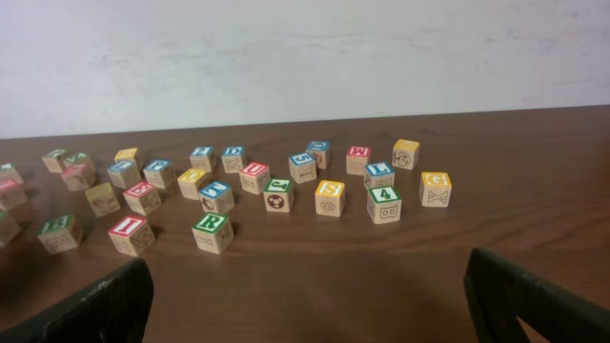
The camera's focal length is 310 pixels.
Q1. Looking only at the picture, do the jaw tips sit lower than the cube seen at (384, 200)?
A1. yes

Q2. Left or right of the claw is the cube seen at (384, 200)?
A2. right

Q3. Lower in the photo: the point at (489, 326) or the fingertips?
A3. the point at (489, 326)

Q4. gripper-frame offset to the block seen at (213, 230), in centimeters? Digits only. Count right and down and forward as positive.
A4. (-9.3, 11.8, 19.3)

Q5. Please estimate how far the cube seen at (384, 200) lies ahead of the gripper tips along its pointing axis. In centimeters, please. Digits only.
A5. 22.3

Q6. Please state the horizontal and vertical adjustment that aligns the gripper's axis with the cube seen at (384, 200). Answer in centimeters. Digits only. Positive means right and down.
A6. (8.9, 10.0)

